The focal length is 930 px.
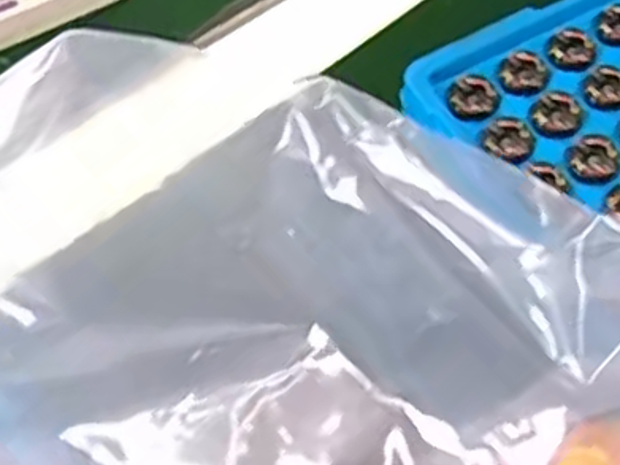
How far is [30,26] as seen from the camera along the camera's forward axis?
0.706 meters

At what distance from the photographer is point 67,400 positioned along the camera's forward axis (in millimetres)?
276

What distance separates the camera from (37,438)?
0.932 feet

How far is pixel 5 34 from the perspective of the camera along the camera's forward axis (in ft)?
2.303

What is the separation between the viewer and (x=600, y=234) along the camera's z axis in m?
0.249

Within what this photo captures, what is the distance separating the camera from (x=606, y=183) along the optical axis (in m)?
0.519

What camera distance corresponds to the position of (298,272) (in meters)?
0.249

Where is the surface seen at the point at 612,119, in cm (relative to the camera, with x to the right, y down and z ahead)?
(18.2, -6.7, 53.5)

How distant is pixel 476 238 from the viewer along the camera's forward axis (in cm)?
23.7

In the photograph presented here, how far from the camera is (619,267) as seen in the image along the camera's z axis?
0.248 m
